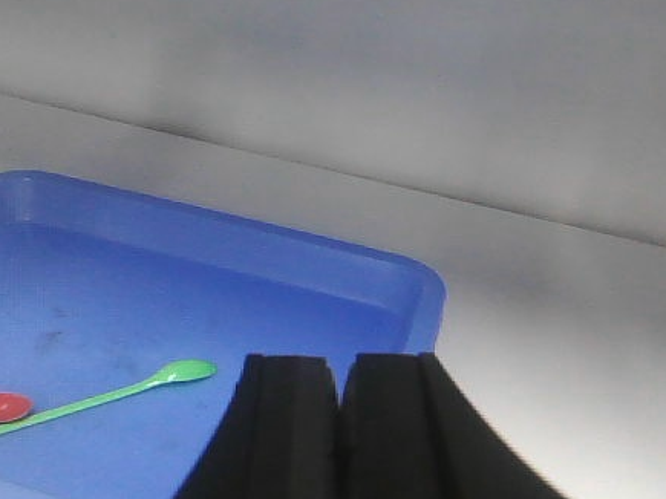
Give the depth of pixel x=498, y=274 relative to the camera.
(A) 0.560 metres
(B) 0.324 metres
A
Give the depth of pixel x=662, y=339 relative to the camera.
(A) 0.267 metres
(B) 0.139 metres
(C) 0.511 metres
C
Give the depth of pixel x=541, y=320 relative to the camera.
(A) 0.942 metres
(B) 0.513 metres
B
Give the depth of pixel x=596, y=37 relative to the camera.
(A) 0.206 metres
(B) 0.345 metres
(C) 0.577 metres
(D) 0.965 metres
C
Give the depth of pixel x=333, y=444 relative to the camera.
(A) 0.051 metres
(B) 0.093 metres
B
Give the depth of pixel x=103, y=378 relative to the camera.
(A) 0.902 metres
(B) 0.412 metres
B
